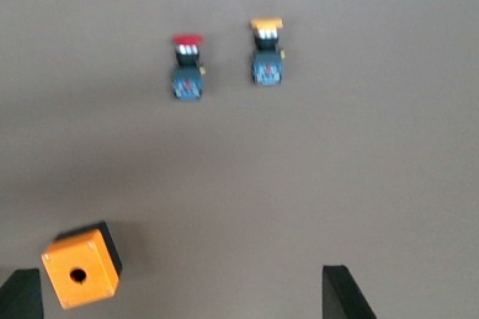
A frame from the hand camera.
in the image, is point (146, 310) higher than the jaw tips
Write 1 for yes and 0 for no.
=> 0.
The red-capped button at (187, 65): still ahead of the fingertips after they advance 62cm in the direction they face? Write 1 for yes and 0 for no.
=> 0
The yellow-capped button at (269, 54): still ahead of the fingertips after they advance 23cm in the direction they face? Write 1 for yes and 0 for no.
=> 1
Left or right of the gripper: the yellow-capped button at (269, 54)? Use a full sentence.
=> With respect to the fingers, the yellow-capped button at (269, 54) is located on the right.
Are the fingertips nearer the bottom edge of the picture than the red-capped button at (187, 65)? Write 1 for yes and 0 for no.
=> 1.
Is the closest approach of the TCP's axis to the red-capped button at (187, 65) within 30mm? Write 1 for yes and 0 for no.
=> 0
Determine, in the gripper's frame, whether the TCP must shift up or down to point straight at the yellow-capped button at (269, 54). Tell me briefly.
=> It's up in the gripper's frame.
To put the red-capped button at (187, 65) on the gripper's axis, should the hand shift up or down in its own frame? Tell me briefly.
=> You'd move up.
